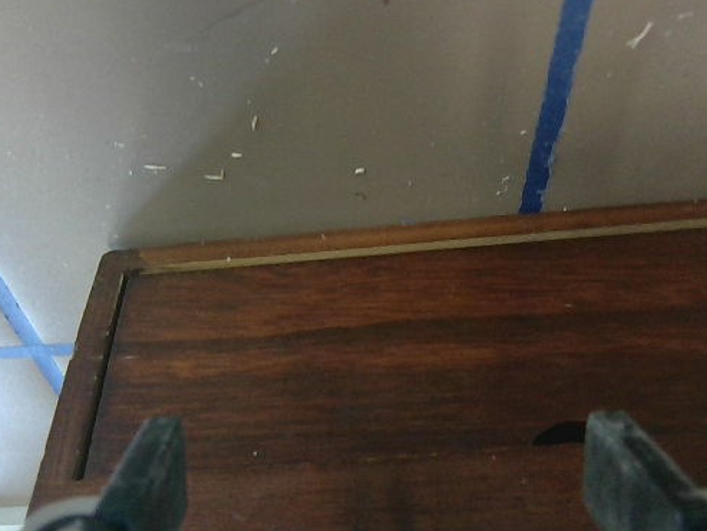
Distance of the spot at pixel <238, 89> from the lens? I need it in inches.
9.1in

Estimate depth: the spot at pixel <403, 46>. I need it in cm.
22.2cm

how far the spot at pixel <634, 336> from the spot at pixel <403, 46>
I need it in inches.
5.1in

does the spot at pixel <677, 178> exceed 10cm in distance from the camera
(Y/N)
Y

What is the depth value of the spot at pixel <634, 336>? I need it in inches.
9.4in

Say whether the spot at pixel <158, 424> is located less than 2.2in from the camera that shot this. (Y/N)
N

